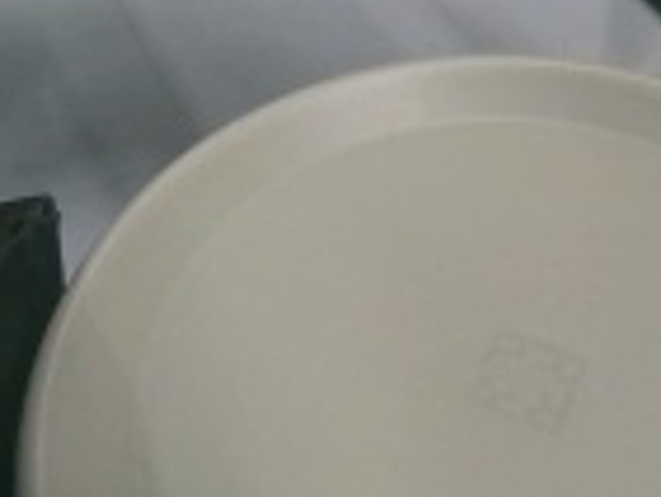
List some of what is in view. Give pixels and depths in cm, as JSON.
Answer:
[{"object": "lid", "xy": [527, 377], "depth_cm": 7.9}]

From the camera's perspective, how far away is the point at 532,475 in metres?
0.07

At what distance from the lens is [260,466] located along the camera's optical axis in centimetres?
7.6

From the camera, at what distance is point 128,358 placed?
8.1cm

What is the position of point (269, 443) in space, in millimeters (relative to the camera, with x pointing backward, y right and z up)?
(-77, -4, -14)

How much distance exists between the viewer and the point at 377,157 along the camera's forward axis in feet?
0.30

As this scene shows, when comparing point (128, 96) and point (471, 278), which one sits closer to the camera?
point (471, 278)

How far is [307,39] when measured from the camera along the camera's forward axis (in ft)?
1.09

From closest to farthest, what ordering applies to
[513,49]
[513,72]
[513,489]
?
[513,489] < [513,72] < [513,49]

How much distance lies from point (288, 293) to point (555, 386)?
0.02 metres

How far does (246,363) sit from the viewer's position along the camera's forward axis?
0.08 m

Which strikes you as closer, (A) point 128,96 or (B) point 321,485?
(B) point 321,485

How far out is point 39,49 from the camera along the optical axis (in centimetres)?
34.3

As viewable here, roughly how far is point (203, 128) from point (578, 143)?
0.751 ft

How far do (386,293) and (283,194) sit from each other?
0.01 metres

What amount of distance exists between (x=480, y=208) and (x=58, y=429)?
0.125 ft

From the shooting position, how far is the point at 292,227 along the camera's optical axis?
8.7cm

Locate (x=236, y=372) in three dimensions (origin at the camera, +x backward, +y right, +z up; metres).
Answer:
(-0.080, -0.007, -0.009)
